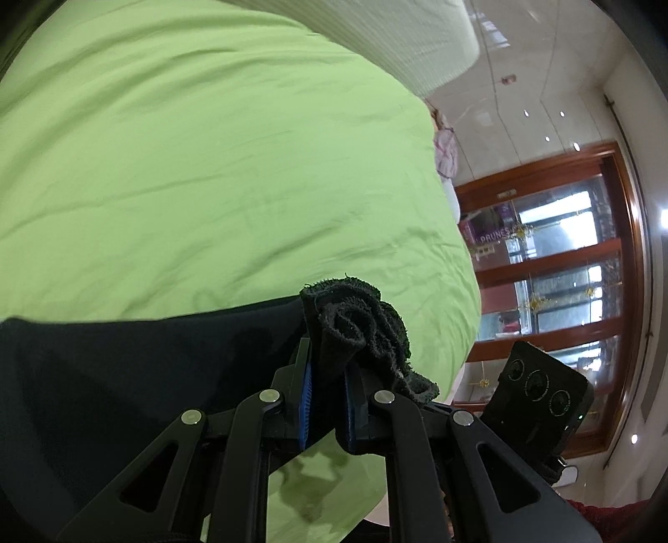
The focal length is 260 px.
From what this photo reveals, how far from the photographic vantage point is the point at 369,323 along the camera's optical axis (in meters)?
0.091

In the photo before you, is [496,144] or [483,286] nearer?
[496,144]

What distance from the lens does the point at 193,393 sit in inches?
5.22

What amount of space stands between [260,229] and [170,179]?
8.3cm

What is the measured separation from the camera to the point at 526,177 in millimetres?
1568

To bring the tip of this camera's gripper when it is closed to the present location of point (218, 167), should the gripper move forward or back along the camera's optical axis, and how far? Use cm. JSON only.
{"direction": "forward", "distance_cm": 4.8}

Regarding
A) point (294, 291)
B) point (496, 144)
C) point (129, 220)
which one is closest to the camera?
point (129, 220)

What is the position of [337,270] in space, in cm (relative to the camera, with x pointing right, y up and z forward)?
(0.9, 0.8, 26.2)

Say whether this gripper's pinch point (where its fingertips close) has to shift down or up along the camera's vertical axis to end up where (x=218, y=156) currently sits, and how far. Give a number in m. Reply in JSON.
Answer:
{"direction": "up", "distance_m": 0.134}

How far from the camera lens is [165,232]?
14.4 centimetres

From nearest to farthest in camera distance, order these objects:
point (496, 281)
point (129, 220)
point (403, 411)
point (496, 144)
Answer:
point (403, 411) < point (129, 220) < point (496, 144) < point (496, 281)

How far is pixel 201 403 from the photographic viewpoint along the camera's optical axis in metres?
0.134

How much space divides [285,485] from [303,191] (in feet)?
0.914

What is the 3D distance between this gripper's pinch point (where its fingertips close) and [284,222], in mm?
127

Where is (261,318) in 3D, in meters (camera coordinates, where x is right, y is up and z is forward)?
(-0.046, -0.027, 0.174)

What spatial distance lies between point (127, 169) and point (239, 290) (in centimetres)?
12.2

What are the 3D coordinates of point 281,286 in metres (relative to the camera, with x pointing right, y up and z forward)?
(-0.038, -0.006, 0.212)

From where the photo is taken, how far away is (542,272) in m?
2.013

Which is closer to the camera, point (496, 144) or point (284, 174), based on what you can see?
point (284, 174)

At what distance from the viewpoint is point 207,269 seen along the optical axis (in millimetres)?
166

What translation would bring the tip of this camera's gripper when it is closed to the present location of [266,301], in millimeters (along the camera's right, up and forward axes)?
(-48, 17, 67)

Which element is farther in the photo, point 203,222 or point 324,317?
point 203,222

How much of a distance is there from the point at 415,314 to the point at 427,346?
63 mm

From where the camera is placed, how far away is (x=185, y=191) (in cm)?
15.7

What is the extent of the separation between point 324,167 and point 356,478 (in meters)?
0.360

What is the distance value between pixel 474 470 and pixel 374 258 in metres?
0.277

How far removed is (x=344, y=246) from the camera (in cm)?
26.8
